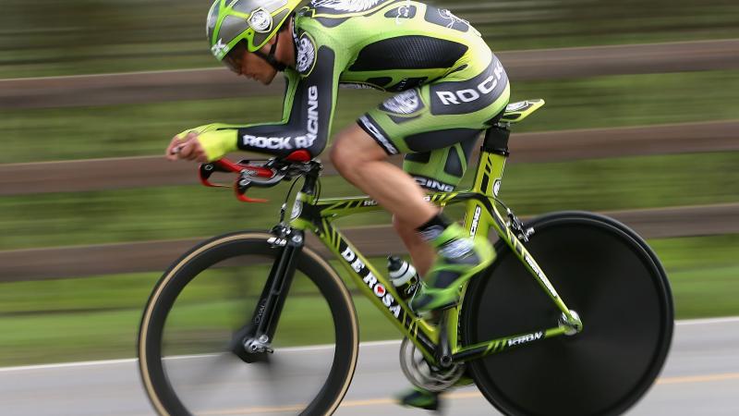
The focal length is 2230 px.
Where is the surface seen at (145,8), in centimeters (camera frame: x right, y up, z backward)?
(-171, 152, -1706)

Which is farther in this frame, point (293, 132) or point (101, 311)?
point (101, 311)

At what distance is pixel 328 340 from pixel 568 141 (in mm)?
5041

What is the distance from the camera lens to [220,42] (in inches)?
293

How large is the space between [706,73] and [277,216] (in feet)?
19.0

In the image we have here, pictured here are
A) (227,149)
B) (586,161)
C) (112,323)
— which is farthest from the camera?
(586,161)

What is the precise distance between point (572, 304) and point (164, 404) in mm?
1658

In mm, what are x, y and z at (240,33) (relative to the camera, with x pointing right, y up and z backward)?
(-426, 576, -7383)

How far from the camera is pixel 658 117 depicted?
58.8 feet

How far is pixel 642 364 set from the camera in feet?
28.2

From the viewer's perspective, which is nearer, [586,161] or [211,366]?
[211,366]

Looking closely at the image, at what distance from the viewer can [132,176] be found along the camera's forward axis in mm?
12562

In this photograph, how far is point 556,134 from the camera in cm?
1313

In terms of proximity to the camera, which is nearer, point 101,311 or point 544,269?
point 544,269

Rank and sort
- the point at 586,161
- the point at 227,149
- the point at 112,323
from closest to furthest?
the point at 227,149 → the point at 112,323 → the point at 586,161

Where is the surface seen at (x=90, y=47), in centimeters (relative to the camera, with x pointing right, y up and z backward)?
(-213, 123, -1708)

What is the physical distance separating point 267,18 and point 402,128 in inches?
28.6

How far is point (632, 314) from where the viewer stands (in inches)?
339

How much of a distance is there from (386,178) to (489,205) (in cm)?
64

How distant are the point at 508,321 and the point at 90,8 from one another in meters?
9.06

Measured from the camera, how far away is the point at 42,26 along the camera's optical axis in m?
17.2

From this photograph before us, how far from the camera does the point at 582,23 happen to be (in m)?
17.7

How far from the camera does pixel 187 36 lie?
17078 millimetres
